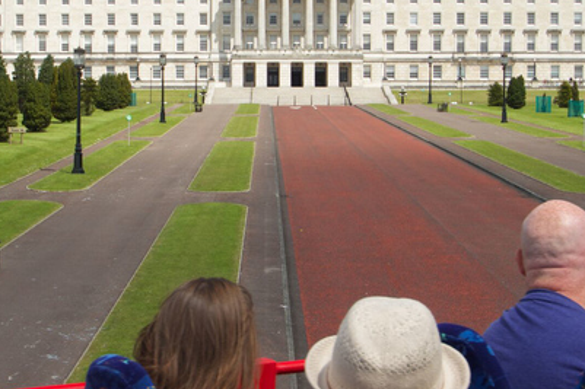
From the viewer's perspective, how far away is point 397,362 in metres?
2.52

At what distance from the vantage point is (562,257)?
4.27 metres

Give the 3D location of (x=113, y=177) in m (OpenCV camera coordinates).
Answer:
(-6.55, -0.64, 29.63)

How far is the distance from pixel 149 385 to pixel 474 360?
48.3 inches

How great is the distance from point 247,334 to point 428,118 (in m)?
52.8

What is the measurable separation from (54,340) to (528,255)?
929 cm

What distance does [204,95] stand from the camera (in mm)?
75961

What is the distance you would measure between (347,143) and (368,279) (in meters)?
25.2

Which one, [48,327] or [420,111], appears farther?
[420,111]

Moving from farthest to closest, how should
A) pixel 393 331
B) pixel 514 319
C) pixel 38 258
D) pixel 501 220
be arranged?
1. pixel 501 220
2. pixel 38 258
3. pixel 514 319
4. pixel 393 331

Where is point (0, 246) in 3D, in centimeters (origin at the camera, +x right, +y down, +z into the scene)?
(-675, 122, 1858)

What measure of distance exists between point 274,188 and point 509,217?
8.06 metres

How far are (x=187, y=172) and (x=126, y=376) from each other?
2839 cm

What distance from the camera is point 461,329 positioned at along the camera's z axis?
3.21 meters

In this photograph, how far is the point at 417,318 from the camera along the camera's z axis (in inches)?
101

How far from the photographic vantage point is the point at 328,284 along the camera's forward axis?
15.4 metres

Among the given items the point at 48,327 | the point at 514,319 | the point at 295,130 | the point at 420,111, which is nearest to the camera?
the point at 514,319

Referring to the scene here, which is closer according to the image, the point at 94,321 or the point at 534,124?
the point at 94,321

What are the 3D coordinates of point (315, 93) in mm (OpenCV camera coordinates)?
(2170, -9603, 78945)

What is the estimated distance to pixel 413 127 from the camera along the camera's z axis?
160ft

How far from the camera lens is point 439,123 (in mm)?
52045

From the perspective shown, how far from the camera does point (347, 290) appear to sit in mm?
15019
